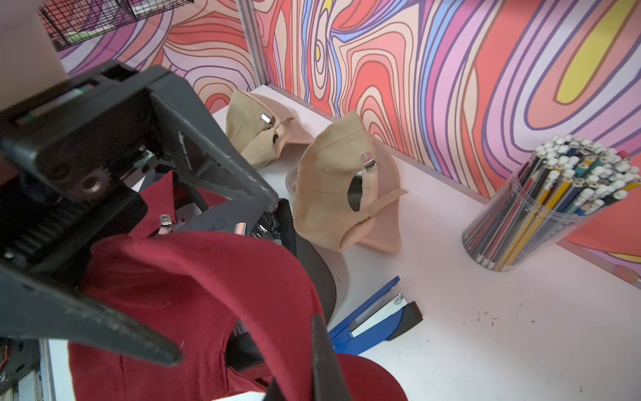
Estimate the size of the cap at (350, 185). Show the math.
Real size ~ 20.5 cm
Endpoints: (344, 249), (358, 115)
Size in pixels = sqrt((358 - 344)**2 + (249 - 115)**2) = 135 px
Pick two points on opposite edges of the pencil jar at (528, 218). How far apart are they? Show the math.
Real size ~ 9.5 cm
Endpoints: (505, 183), (546, 245)
Size in pixels = sqrt((546 - 505)**2 + (245 - 183)**2) = 74 px
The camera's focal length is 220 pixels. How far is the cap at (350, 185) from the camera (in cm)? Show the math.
Distance = focal length * real size / size in pixels = 220 * 20.5 / 135 = 33.4 cm
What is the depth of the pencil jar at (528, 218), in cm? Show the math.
Distance = focal length * real size / size in pixels = 220 * 9.5 / 74 = 28.2 cm
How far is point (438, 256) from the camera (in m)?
0.389
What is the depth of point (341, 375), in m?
0.064
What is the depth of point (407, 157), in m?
0.542
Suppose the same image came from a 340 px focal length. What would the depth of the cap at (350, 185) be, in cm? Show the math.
Distance = focal length * real size / size in pixels = 340 * 20.5 / 135 = 51.6 cm
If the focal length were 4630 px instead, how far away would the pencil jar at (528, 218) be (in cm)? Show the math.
Distance = focal length * real size / size in pixels = 4630 * 9.5 / 74 = 594.4 cm
